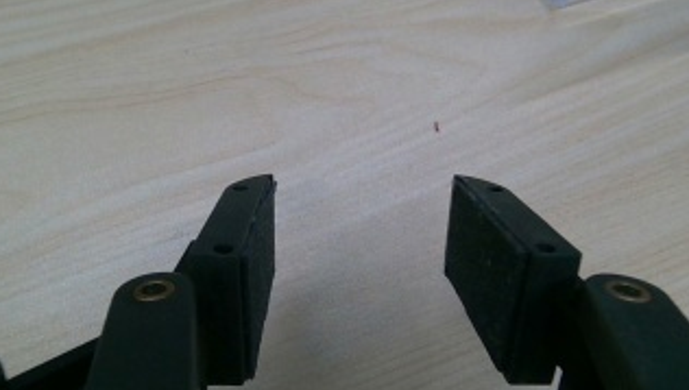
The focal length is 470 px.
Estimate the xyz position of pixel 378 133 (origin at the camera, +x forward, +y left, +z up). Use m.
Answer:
(0.146, -0.010, 0.019)

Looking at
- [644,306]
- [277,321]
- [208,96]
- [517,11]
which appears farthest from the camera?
[517,11]

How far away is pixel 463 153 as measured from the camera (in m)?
0.14

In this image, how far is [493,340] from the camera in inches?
3.46

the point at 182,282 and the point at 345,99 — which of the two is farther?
the point at 345,99

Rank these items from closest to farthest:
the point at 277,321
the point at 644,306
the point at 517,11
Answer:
the point at 644,306 → the point at 277,321 → the point at 517,11

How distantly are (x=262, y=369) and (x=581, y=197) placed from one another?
0.10 m

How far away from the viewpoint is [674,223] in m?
0.14

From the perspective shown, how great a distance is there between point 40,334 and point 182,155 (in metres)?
0.06

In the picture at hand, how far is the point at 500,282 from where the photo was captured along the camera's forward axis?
3.34 inches

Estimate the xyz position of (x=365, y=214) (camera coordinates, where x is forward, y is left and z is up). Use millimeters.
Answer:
(134, -6, -6)

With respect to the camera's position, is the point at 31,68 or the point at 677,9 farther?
the point at 677,9

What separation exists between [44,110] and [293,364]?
11.1cm

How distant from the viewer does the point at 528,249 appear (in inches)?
3.07

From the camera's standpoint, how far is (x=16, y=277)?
122mm

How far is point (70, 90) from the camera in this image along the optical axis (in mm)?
150

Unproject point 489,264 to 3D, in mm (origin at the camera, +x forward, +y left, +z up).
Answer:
(89, -27, -13)

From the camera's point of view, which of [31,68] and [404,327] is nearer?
[404,327]

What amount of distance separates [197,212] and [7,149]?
0.06 metres

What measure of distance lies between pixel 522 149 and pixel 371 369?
8.0 centimetres

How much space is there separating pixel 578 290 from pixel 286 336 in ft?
0.23

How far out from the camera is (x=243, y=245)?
7.8 centimetres

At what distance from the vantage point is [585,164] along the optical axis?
0.14m
